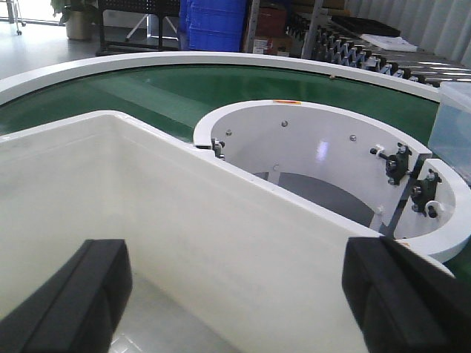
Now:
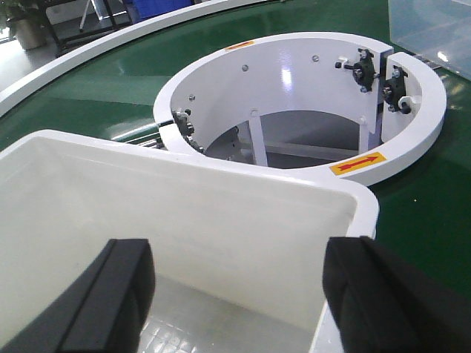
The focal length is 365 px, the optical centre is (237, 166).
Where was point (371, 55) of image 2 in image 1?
[410, 153]
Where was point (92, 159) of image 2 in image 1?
[156, 153]
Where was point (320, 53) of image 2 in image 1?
[358, 135]
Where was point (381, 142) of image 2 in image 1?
[392, 236]
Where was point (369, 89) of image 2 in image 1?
[397, 183]
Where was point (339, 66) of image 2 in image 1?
[374, 152]
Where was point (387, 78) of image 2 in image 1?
[419, 179]
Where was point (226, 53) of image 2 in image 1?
[273, 104]
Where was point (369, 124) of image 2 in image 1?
[385, 215]
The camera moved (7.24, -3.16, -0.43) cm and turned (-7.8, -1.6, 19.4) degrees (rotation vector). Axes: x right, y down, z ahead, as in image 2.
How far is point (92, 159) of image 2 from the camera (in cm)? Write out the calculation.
Same point in image 1: (156, 153)
Lens distortion: small
Corrected for the turn = (156, 153) rotated by (7.8, 1.6, -19.4) degrees = (158, 130)
Parallax in x = 158 - 92 = 66 px
Pixels from centre = 158 - 237 = -79 px
Depth = (focal length · move right - pixels from centre · move ahead) / parallax = (365 · 7.24 - (-79) · (-0.43)) / 66 = (2642.6 - 33.97) / 66 = 2608.63 / 66 = 39.5 cm
